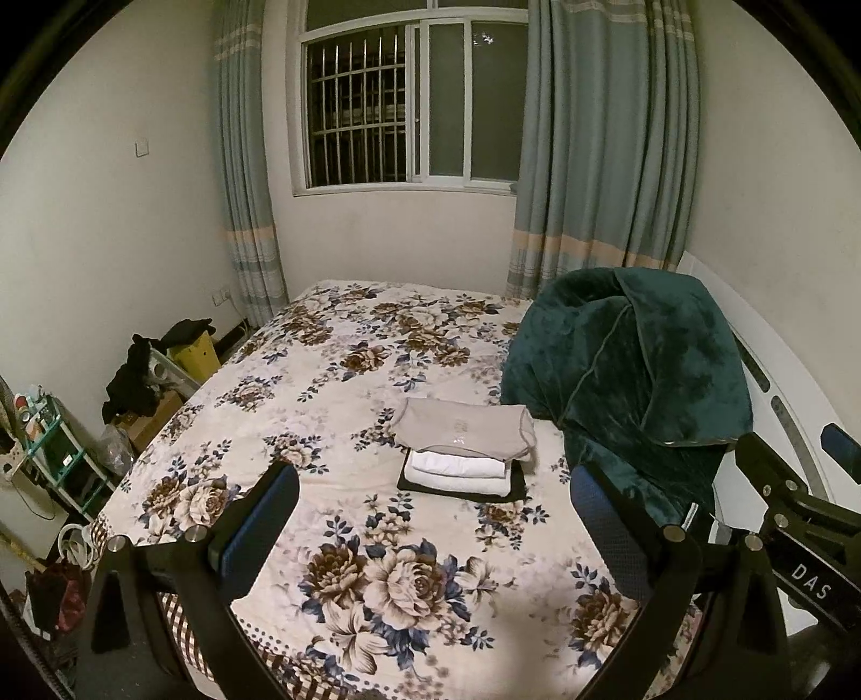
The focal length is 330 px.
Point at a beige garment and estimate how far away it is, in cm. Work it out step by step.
Position in the image: (500, 433)
Endpoints: (390, 424), (534, 435)
Size in the image = √((534 - 390)² + (435 - 424)²) = 144 px
Real size ≈ 32.1 cm
Distance = focal length · real size / size in the image = 330 · 32.1 / 144 = 73.6 cm
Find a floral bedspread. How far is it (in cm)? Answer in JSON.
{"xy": [383, 589], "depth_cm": 56.3}
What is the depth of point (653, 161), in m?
1.03
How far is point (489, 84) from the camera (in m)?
1.20
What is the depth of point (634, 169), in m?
1.09
